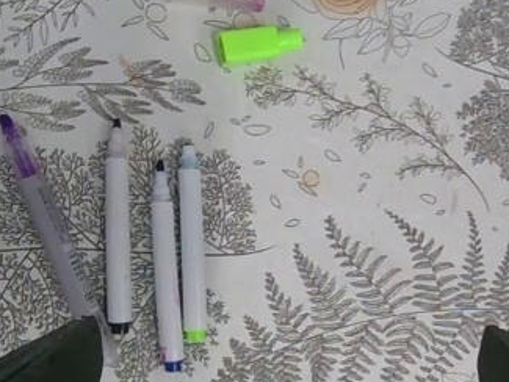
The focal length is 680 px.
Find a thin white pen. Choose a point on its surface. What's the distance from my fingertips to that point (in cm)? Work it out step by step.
Where the fingertips would meet: pixel (287, 346), depth ≈ 14.9 cm
Thin white pen: pixel (163, 205), depth ≈ 27.6 cm
Ahead = object depth − fingertip depth = 27.6 − 14.9 = 12.7 cm
Right of the fingertips ≈ -5.3 cm
Down from the fingertips ≈ -4.1 cm
Total distance = √(ahead² + right² + down²) = √(12.7² + (-5.3)² + (-4.1)²) = 14.4 cm
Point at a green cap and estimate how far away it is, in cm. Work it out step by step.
Position in the image: (246, 46)
Edge pixels: (218, 49), (302, 38)
Size in pixels = √((302 − 218)² + (49 − 38)²) = 85 px
Physical size ≈ 3.6 cm
Depth = focal length × physical size / size in pixels = 680 × 3.6 / 85 = 28.8 cm
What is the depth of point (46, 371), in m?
0.120
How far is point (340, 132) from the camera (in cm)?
30.1
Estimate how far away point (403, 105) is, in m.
0.309
